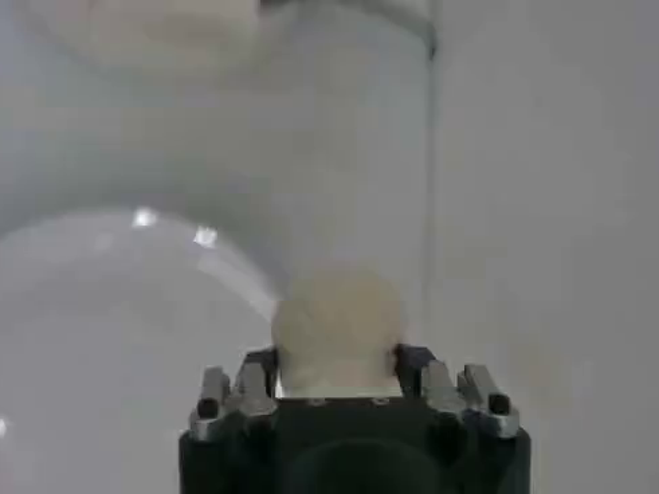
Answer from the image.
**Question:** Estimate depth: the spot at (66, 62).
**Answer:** Its depth is about 36.3 cm.

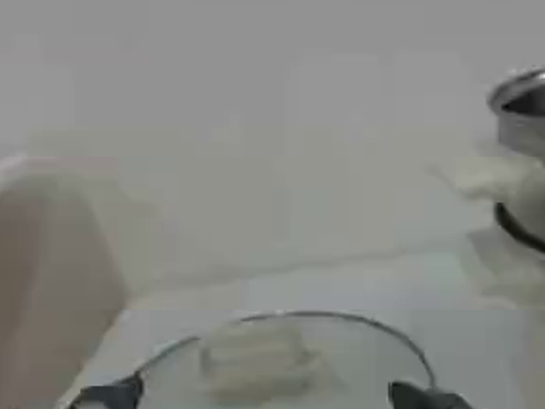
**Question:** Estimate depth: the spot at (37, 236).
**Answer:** Its depth is about 83.3 cm.

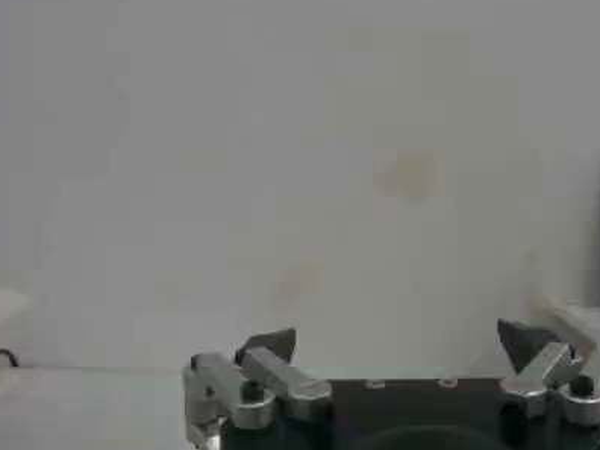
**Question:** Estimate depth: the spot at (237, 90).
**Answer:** Its depth is about 69.5 cm.

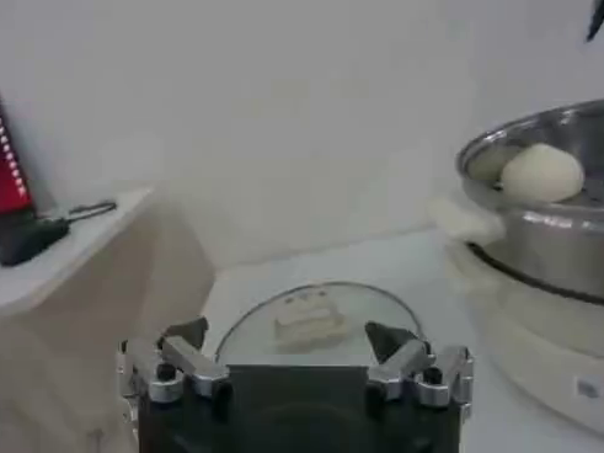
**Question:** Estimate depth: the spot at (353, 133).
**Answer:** Its depth is about 72.0 cm.

